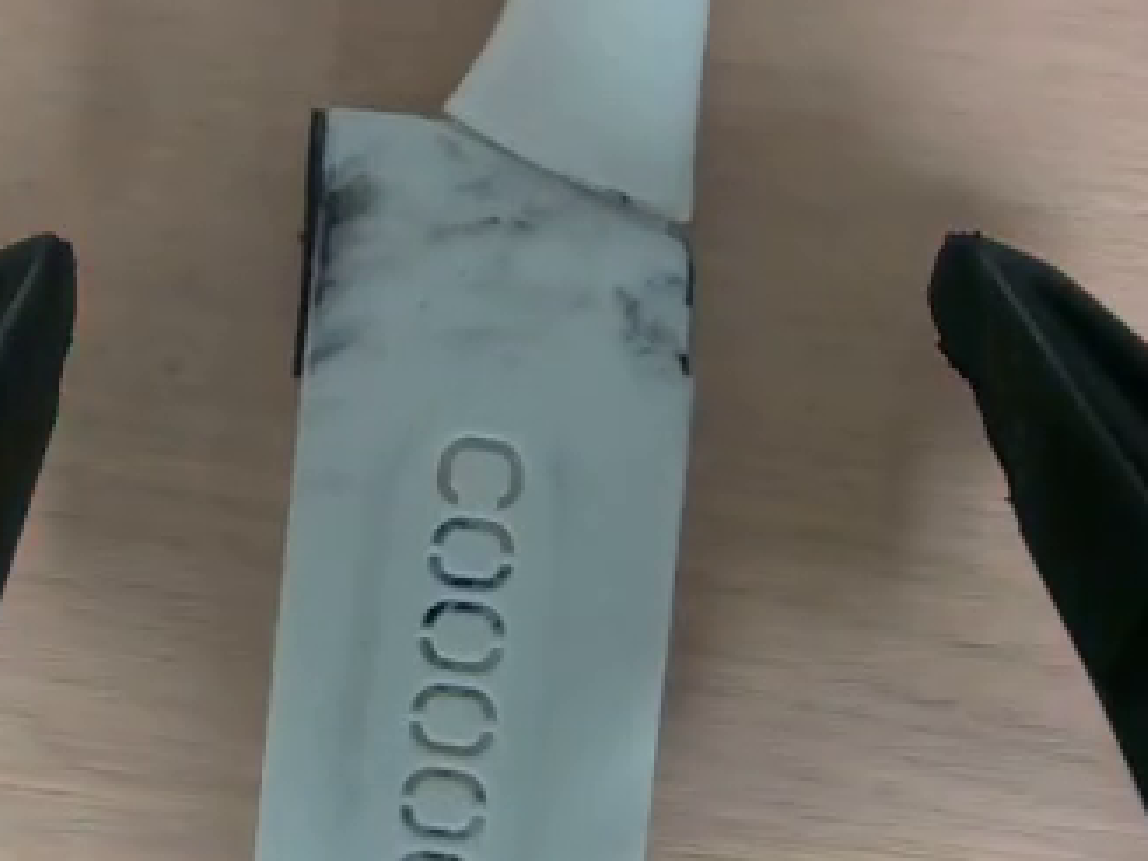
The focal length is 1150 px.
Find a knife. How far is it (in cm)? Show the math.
Position in the image: (495, 299)
Edge pixels: (304, 257), (691, 297)
Size in the image = sqrt((691 - 304)^2 + (297 - 257)^2) = 389 px
True size ≈ 4.0 cm
Depth = focal length * true size / size in the image = 1150 * 4.0 / 389 = 11.8 cm
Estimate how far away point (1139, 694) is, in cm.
9.0
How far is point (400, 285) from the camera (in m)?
0.117
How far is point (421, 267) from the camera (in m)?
0.117
